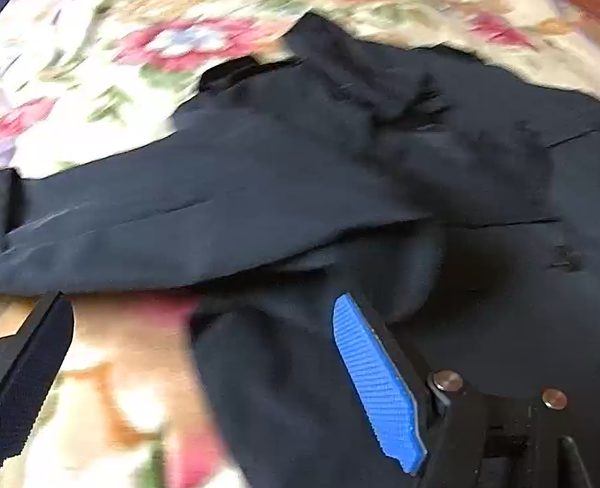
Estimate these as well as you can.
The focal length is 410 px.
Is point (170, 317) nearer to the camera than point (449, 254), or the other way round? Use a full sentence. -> Out of point (449, 254) and point (170, 317), closest to the camera is point (170, 317).
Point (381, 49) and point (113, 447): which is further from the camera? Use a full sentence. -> Depth comparison of point (381, 49) and point (113, 447): the farther is point (381, 49).
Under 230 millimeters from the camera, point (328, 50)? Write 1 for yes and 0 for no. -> 0
